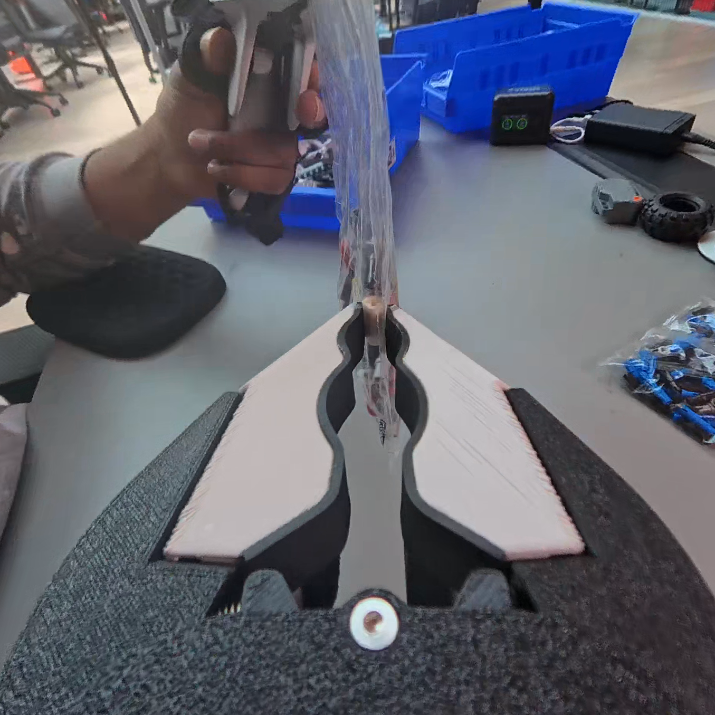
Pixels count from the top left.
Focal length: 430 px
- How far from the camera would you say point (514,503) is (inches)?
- 2.8 in
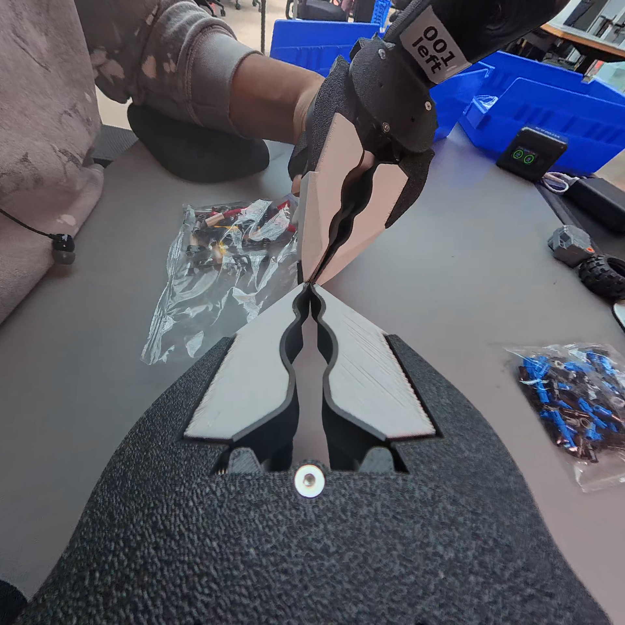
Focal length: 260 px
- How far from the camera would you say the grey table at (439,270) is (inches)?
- 10.8 in
